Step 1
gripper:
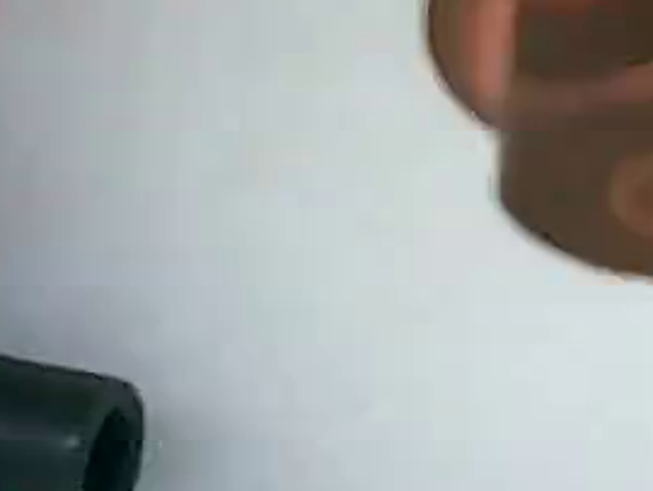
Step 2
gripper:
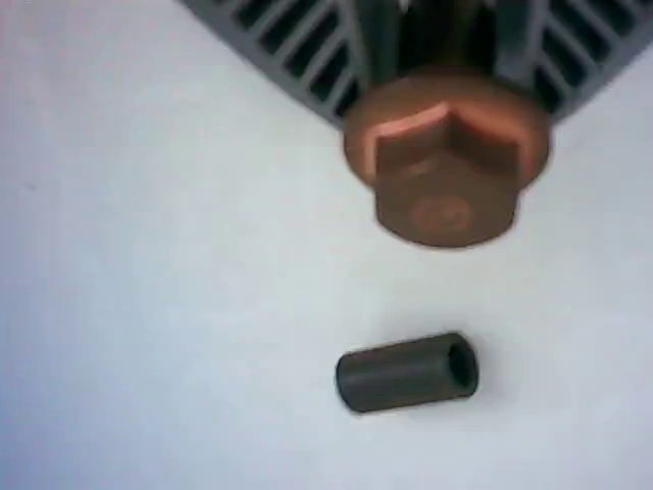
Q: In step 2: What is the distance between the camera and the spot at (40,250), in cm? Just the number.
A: 19.1
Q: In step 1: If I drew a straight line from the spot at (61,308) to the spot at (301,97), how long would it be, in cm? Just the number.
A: 6.9
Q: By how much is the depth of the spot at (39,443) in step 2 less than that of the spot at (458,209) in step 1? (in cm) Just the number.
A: 7.0
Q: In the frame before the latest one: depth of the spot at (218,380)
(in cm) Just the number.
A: 24.6
